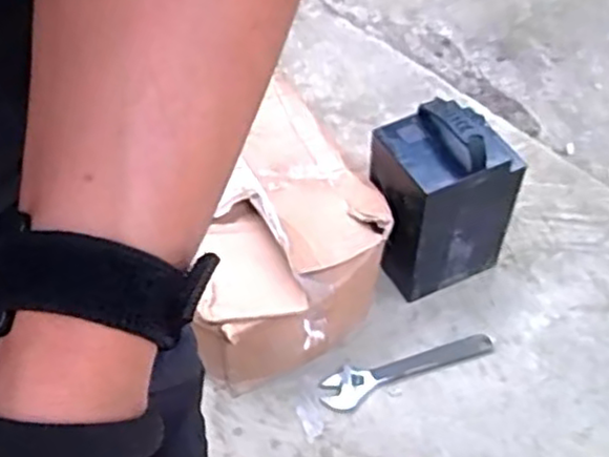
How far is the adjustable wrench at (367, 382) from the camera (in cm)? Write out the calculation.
Edges: (320, 402), (484, 334)
Actual size across the line of sight ≈ 28.3 cm
Apparent size = √((484 - 320)² + (402 - 334)²) = 178 px
Focal length ≈ 710 px
Depth = focal length × actual size / apparent size = 710 × 28.3 / 178 = 112.9 cm
